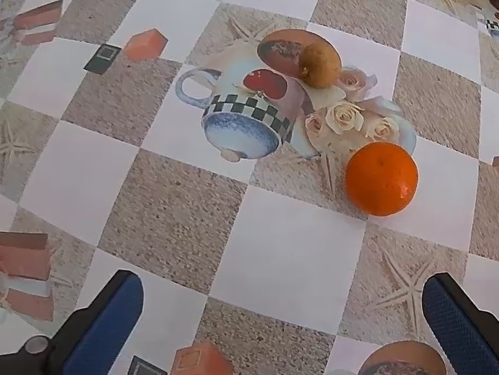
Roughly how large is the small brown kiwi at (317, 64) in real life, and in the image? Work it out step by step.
True span ~ 2.5 cm
Edges: (298, 67), (341, 61)
Apparent span = sqrt((341 - 298)**2 + (67 - 61)**2) = 43 px
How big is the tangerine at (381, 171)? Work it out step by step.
True span ~ 3.5 cm
Edges: (381, 142), (381, 215)
Apparent span = 215 - 142 = 73 px
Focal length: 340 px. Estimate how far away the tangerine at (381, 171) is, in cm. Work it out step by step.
Depth = focal length * true span / apparent span = 340 * 3.5 / 73 = 16.3 cm
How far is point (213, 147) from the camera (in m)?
0.18
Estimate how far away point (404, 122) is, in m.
0.20
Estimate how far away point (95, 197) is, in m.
0.17
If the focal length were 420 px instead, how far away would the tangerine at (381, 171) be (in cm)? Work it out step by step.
Depth = focal length * true span / apparent span = 420 * 3.5 / 73 = 20.1 cm
